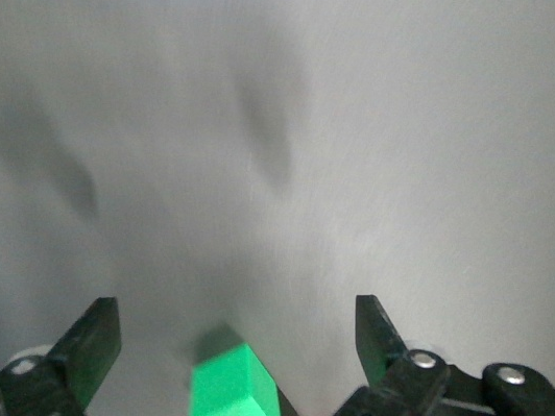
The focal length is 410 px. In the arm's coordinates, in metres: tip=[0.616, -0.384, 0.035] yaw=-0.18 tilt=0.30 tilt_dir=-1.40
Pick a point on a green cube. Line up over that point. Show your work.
Green cube: at (232, 384)
Spot straight below the gripper: (234, 267)
Offset right in the picture ≈ -0.005 m
Offset up in the picture ≈ -0.045 m
Picture right, in the arm's axes = (cos(yaw), sin(yaw)) = (cos(-0.18), sin(-0.18)) = (0.984, -0.179)
Picture up, in the arm's axes = (-sin(yaw), cos(yaw)) = (0.179, 0.984)
Move = offset right × picture right + offset up × picture up = -0.005 × (0.984, -0.179) + (-0.045) × (0.179, 0.984) = (-0.013, -0.043) m
Goal = tip + move = (0.616, -0.384) + (-0.013, -0.043) = (0.603, -0.427) m
Distance to move = √((-0.013)² + (-0.043)²) = 0.045 m
Lined up already (within 0.02 m)? 0.045 ≥ 0.02, so no
